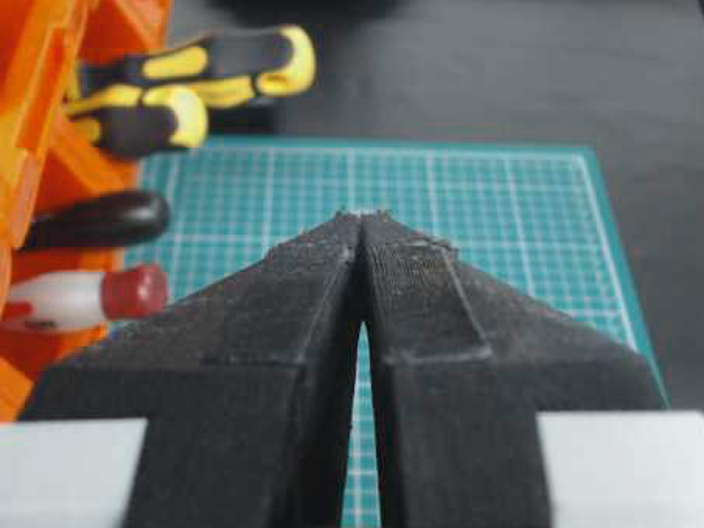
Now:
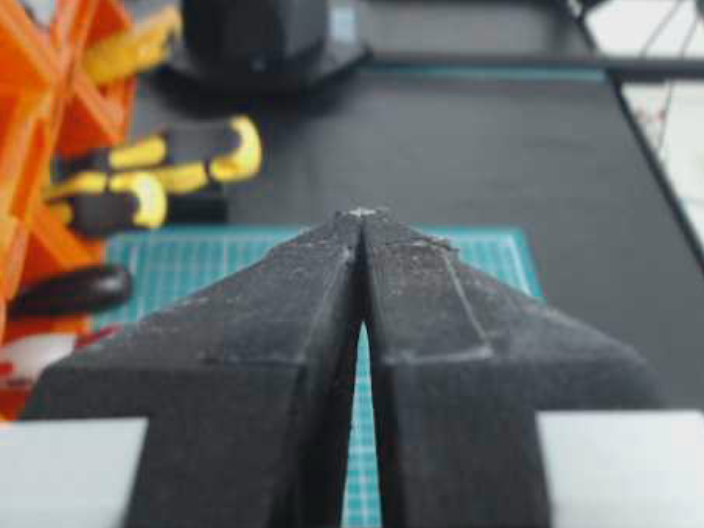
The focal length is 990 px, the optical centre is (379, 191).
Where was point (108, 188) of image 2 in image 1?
[141, 103]
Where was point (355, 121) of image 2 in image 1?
[413, 25]
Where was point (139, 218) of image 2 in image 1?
[176, 137]
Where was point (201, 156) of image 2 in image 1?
[246, 68]
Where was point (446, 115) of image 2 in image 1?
[512, 20]
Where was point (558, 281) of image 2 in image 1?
[632, 208]
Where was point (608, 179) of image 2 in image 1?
[688, 95]
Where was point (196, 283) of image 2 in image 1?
[240, 200]
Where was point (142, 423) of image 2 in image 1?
on the gripper
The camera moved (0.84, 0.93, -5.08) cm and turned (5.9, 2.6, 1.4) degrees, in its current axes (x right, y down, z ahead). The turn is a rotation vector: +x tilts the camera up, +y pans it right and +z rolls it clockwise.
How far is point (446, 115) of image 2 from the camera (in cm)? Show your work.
Same point in image 1: (512, 20)
Lens distortion: small
Corrected for the turn = (512, 20) rotated by (-5.9, -2.6, -1.4) degrees = (462, 122)
Disparity in x = 462 - 446 = 16 px
Pixels from centre = 462 - 379 = 83 px
Depth = (focal length * move right - pixels from centre * move ahead) / disparity = (990 * 0.84 - 83 * (-5.08)) / 16 = (831.6 - (-421.64)) / 16 = 1253.24 / 16 = 78.3 cm
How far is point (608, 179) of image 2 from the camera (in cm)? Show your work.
Same point in image 1: (688, 95)
Lens distortion: small
Corrected for the turn = (688, 95) rotated by (-5.9, -2.6, -1.4) degrees = (637, 191)
Disparity in x = 637 - 608 = 29 px
Pixels from centre = 637 - 379 = 258 px
Depth = (focal length * move right - pixels from centre * move ahead) / disparity = (990 * 0.84 - 258 * (-5.08)) / 29 = (831.6 - (-1310.64)) / 29 = 2142.24 / 29 = 73.9 cm
